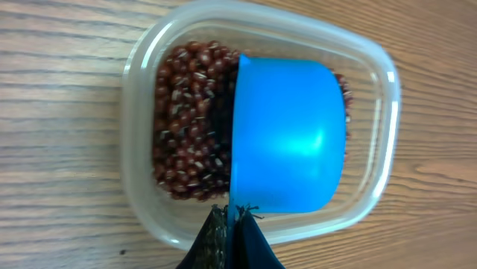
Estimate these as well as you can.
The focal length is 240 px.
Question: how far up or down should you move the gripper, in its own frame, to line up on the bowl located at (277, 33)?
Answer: Up by 0.063m

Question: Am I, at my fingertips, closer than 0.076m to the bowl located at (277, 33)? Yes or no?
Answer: No

